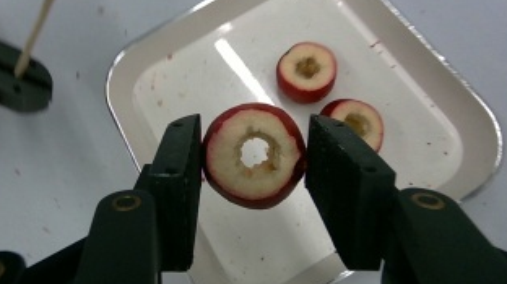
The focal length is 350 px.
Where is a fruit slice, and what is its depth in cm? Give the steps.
Location: (255, 184)
Edge pixels: (254, 104), (254, 208)
Span in pixels = 208 - 104 = 104 px
Physical span ≈ 2.5 cm
Depth = focal length * physical span / span in pixels = 350 * 2.5 / 104 = 8.4 cm
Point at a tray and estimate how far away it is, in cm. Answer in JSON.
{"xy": [195, 68], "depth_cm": 20.0}
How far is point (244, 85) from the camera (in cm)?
19.2
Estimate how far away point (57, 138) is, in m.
0.201
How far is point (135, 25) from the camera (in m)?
0.220
